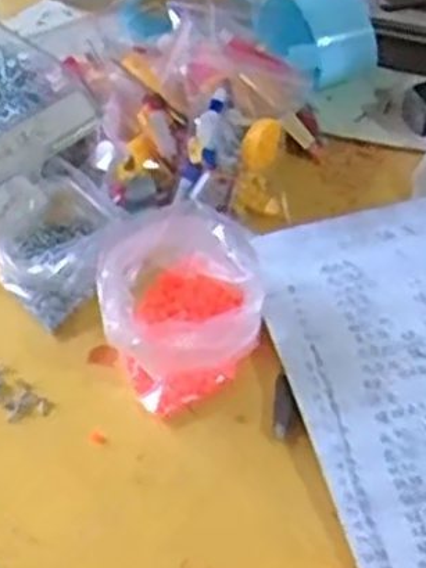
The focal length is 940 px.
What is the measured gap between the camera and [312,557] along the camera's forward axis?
1.474 ft

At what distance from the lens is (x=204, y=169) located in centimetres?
60.0

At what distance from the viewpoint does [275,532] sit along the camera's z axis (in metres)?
0.460

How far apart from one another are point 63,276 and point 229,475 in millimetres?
156

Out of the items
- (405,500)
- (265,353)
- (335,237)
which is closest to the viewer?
(405,500)

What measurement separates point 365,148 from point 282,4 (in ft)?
0.370

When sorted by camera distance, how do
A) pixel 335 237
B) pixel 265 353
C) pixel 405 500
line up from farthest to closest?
pixel 335 237 > pixel 265 353 > pixel 405 500

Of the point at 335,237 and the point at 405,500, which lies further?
the point at 335,237

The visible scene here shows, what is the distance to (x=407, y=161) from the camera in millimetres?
655

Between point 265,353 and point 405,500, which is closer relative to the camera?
point 405,500

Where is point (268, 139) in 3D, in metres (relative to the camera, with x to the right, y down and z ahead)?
(0.034, -0.090, 0.605)

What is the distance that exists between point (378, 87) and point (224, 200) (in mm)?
162

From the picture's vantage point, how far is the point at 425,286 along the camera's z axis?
0.548 metres

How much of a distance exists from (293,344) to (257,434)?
2.29 inches

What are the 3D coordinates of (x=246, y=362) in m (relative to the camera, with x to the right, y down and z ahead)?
(0.019, 0.044, 0.526)

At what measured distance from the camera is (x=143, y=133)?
0.617 metres

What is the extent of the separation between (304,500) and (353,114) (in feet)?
1.030

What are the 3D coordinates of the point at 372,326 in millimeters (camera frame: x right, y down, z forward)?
(89, 24, 531)

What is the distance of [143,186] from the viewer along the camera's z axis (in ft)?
2.018

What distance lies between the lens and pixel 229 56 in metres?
0.618

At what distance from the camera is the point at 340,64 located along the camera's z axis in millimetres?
670

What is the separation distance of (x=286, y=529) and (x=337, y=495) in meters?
0.031
